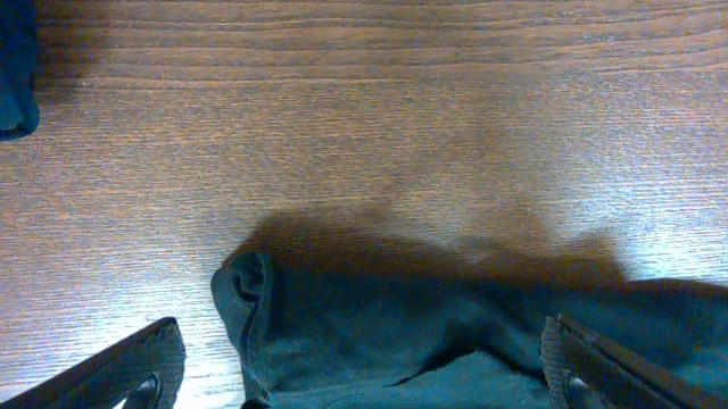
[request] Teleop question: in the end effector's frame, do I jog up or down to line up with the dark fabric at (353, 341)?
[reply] To aim directly at the dark fabric at (353, 341), the end effector must shift, in its own frame, down.
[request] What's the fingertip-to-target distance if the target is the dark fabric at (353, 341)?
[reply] The gap from the gripper tips to the dark fabric at (353, 341) is around 8.4 centimeters.
